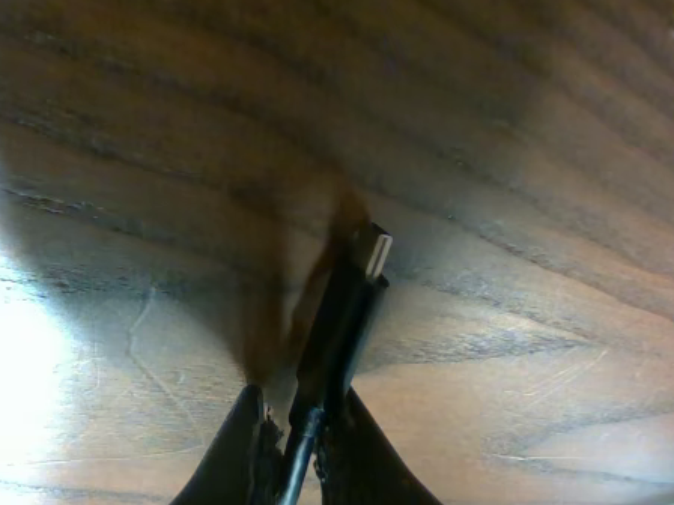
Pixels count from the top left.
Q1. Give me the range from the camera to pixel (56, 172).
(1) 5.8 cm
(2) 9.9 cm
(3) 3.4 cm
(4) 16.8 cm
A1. 1

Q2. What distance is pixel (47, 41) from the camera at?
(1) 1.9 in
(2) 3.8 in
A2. 1

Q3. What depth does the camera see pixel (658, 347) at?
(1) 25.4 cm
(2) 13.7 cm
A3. 2

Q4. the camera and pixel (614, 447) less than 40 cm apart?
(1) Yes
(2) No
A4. 1

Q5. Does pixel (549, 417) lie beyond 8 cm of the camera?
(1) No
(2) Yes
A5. 2

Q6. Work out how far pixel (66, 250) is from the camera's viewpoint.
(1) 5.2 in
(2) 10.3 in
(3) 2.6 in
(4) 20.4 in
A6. 3

